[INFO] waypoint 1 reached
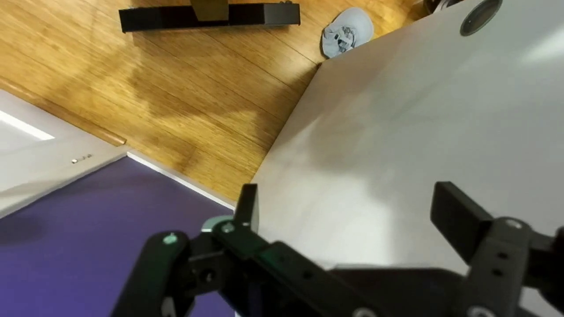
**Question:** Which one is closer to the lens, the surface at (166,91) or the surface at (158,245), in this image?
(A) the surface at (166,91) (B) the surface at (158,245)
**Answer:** B

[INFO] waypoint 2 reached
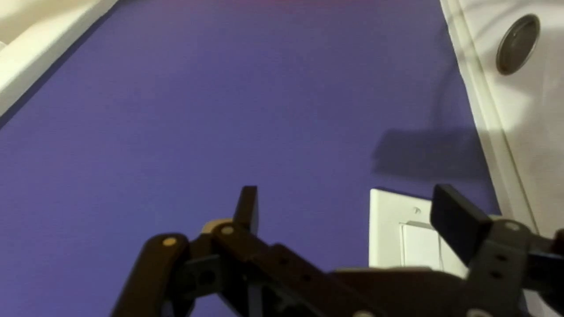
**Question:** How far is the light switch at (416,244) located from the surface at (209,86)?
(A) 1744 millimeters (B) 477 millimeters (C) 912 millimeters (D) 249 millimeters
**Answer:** D

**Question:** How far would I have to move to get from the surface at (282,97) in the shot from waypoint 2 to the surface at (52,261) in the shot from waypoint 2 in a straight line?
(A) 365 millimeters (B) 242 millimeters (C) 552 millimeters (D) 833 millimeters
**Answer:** B

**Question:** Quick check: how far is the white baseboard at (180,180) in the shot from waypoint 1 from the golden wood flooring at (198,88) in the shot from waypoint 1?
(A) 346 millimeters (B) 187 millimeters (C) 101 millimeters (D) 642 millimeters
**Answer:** A

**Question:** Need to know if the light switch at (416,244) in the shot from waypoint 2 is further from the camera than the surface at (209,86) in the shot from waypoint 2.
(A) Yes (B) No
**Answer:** B

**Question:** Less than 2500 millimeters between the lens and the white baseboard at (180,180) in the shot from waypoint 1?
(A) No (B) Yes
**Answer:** B

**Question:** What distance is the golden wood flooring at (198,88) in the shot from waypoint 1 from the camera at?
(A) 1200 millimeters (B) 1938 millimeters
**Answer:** A

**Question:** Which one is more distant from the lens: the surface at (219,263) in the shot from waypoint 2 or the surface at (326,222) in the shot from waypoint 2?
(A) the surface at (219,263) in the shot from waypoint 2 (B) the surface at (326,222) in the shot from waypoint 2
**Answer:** B

